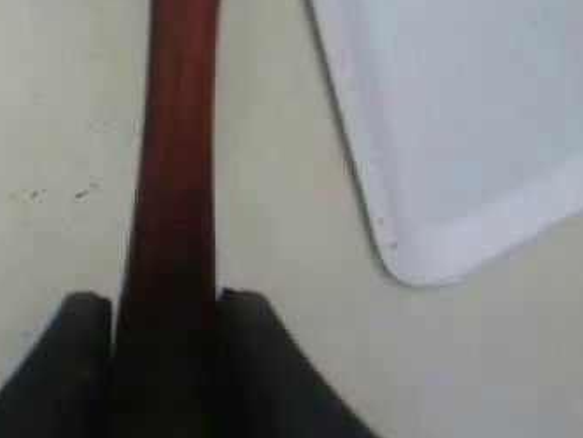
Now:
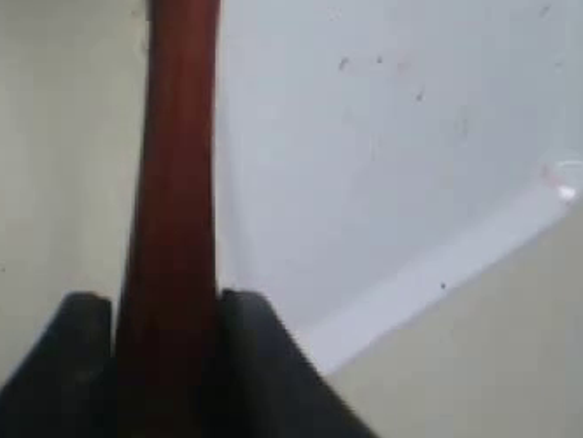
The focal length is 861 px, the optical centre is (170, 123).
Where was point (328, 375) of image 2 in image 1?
[485, 266]
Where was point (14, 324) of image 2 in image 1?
hidden
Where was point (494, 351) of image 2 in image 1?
out of view
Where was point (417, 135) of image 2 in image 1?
out of view
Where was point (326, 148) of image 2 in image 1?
[480, 19]
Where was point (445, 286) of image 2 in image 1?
out of view
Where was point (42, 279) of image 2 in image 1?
hidden
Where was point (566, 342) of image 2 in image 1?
out of view
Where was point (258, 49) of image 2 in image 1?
out of view
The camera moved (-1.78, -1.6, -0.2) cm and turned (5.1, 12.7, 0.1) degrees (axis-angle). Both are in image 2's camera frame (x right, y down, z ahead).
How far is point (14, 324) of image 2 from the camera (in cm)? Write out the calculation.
Match in image 1: hidden, so can't triangulate
Depth by eye: about 25.1 cm
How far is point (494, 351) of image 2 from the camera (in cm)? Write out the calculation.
Match in image 1: out of view, so can't triangulate
Depth by eye: about 41.4 cm
